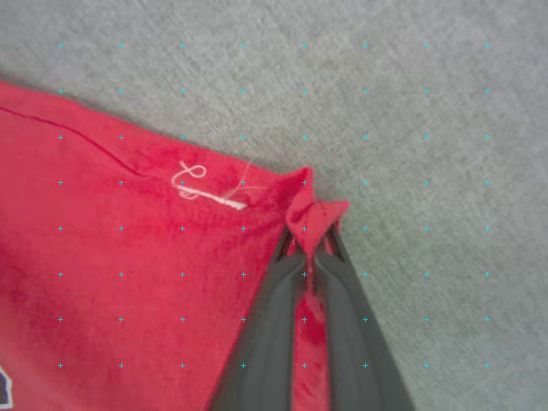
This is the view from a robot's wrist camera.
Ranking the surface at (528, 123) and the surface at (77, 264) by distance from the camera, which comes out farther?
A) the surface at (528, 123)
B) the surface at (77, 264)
B) the surface at (77, 264)
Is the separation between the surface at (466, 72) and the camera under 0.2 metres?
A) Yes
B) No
A) Yes
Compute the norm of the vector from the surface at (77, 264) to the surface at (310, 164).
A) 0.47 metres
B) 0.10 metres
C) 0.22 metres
B) 0.10 metres
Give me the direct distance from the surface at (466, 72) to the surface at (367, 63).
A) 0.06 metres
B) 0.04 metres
B) 0.04 metres
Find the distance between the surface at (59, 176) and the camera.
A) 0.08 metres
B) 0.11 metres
B) 0.11 metres
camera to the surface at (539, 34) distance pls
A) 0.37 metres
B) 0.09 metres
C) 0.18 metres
B) 0.09 metres
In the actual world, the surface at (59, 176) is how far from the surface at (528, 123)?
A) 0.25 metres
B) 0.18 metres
B) 0.18 metres
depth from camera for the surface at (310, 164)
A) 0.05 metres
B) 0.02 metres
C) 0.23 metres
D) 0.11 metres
D) 0.11 metres
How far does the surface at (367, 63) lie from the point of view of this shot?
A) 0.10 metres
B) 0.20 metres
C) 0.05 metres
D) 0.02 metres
A) 0.10 metres
